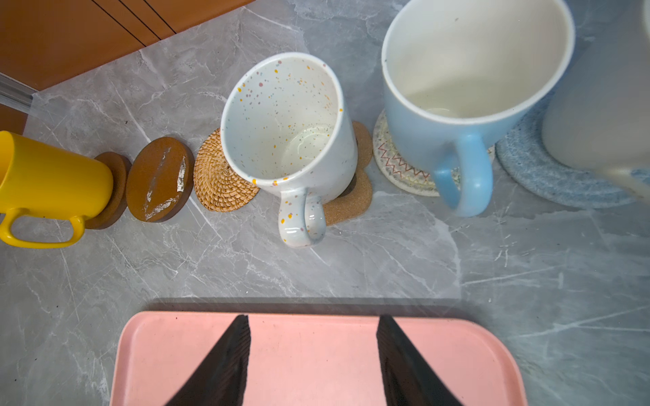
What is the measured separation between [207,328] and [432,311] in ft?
0.727

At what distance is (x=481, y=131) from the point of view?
11.0cm

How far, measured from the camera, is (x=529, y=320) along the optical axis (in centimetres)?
16.7

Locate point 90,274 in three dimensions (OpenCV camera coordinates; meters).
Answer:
(-0.314, 0.102, 0.316)

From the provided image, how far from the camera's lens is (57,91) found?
456 millimetres

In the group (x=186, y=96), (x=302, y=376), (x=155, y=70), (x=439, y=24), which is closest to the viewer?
(x=439, y=24)

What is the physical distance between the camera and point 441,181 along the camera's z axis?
0.171 m

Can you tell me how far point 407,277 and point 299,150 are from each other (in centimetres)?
15.3

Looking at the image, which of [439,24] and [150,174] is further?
[150,174]

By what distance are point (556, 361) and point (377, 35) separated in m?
0.313

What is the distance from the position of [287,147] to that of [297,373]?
202 mm

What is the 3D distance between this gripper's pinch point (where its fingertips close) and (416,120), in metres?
0.104

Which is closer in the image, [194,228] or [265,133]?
[265,133]

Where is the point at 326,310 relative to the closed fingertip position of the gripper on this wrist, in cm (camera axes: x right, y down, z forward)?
(1.0, 4.9, 11.8)

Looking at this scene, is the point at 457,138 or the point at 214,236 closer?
the point at 457,138

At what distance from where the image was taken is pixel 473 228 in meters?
0.191

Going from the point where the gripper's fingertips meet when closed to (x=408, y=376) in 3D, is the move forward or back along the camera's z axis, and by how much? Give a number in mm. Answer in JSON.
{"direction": "back", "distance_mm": 30}

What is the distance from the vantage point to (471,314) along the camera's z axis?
179 mm

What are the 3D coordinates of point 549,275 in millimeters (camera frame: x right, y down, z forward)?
(173, 56, 170)

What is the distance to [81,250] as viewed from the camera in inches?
13.08

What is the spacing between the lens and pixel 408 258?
201 mm

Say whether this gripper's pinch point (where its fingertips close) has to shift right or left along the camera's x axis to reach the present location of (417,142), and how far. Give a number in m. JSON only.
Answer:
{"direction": "right", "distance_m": 0.062}

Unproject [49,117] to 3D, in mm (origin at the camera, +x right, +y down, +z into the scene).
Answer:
(-521, -144, 444)

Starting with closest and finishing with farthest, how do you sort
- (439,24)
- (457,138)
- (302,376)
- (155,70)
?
(457,138) → (439,24) → (302,376) → (155,70)

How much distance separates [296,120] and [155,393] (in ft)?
1.014

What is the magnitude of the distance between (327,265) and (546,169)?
194 millimetres

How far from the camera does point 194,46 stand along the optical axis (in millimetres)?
355
